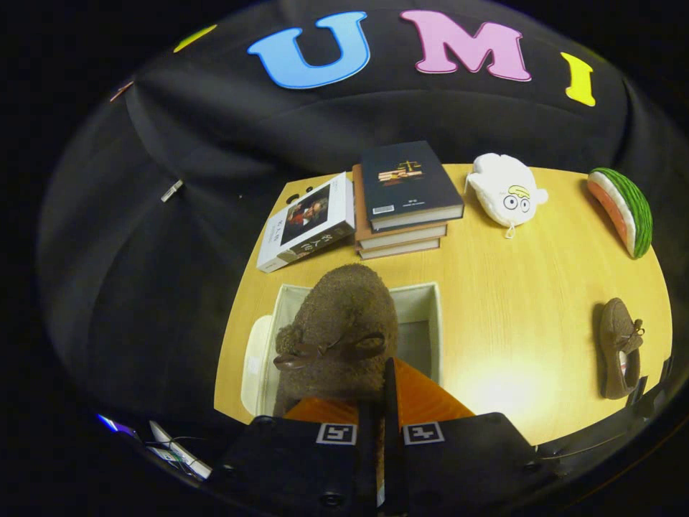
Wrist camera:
The camera's distance to the white plush toy at 507,189 comes out to 14.2 inches.
The camera's distance to the spot at pixel 426,357 comes out to 12.8 inches.
The camera's distance to the white book at 306,222 comes out to 18.8 inches.
The camera's distance to the spot at pixel 204,179 comes out to 28.2 inches.
The camera's distance to the spot at pixel 550,399 comes out to 7.8 inches.
The camera's distance to the spot at pixel 240,182 comes out to 30.3 inches.
The camera sees the spot at pixel 510,243 at a depth of 15.5 inches.
Seen from the camera, the spot at pixel 472,329 lies at a depth of 13.2 inches.
